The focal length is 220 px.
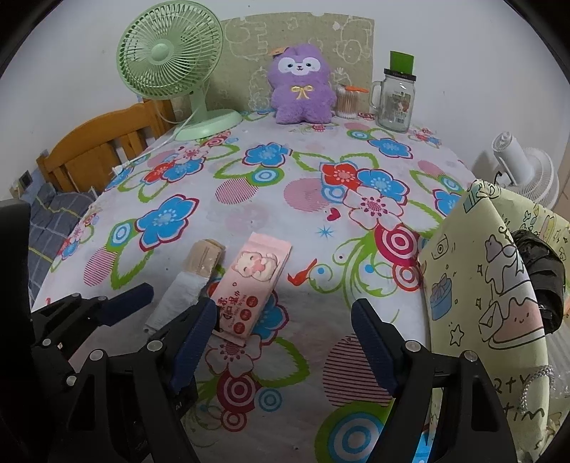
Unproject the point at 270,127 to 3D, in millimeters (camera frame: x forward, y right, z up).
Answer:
(407, -27, 241)

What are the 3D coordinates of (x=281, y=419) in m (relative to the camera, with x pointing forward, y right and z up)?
(0.106, -0.001, -0.109)

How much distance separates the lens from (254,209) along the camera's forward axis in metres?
0.232

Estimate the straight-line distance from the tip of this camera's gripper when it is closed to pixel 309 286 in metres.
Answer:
0.044

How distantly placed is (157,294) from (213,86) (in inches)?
22.03

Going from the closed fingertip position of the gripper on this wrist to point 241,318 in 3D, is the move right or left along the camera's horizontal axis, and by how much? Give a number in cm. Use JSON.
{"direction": "left", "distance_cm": 3.0}

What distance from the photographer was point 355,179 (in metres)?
0.261

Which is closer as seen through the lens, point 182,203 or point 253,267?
point 253,267

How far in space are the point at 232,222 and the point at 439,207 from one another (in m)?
0.250

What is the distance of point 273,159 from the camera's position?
306mm

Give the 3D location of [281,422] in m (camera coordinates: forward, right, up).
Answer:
(0.104, -0.001, -0.112)

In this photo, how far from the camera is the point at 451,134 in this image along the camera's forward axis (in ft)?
1.532

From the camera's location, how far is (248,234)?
209 millimetres

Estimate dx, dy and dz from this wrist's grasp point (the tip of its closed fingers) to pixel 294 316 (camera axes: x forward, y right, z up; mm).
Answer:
(24, 7, -16)

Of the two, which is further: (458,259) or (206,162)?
(206,162)

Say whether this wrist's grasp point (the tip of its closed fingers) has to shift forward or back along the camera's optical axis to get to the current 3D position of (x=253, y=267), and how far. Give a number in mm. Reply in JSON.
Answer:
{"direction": "forward", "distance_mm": 43}

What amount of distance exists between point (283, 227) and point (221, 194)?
0.319 feet

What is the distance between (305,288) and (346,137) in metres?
0.311

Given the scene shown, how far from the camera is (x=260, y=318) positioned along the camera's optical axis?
0.503 feet

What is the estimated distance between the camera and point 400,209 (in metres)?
0.221

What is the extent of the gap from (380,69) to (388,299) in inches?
22.30

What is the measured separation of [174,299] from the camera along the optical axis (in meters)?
0.149

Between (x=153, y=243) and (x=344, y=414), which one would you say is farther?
(x=153, y=243)

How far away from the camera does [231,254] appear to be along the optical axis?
7.64 inches

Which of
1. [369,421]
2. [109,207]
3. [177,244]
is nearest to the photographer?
[369,421]

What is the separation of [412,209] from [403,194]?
2.8cm

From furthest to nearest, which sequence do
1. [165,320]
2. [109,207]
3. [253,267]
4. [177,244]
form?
1. [109,207]
2. [177,244]
3. [253,267]
4. [165,320]
